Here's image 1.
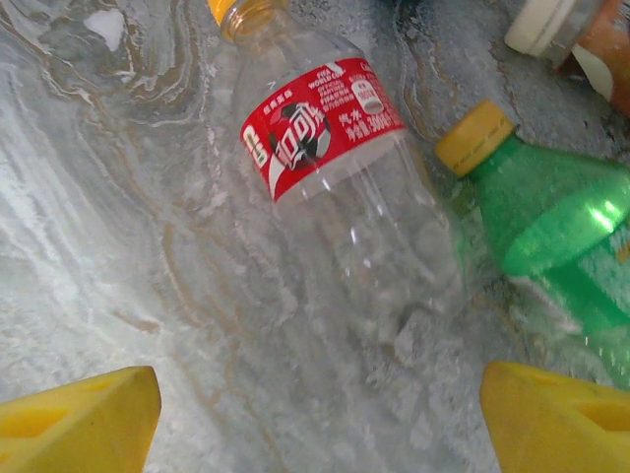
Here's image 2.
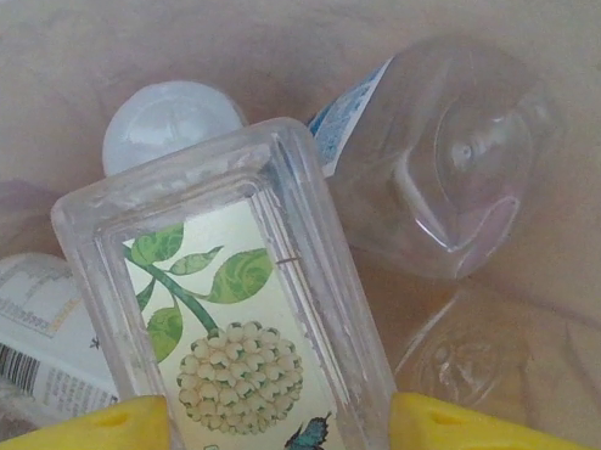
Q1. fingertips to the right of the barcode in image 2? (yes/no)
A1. yes

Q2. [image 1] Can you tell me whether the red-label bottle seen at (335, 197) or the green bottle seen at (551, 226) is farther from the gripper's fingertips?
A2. the green bottle

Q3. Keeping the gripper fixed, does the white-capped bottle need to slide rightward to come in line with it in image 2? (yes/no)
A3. yes

